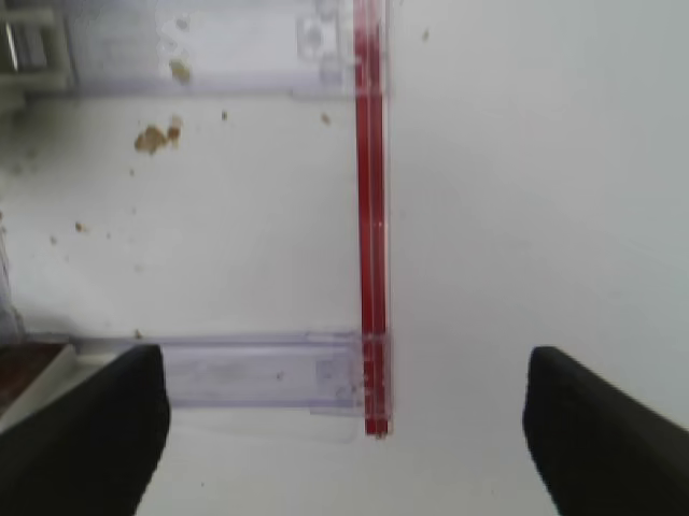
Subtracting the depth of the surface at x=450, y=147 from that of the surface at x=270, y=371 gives 3.5 centimetres.
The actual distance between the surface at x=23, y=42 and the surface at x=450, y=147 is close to 15.1 centimetres.
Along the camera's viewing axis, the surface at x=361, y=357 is 23.0 centimetres out.
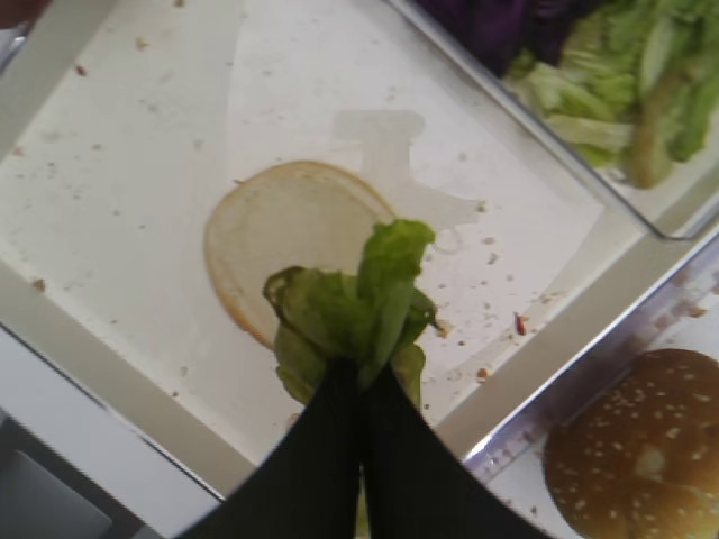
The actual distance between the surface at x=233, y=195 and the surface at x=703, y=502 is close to 21.1 centimetres.
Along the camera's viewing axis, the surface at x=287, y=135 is 24.6 centimetres out.
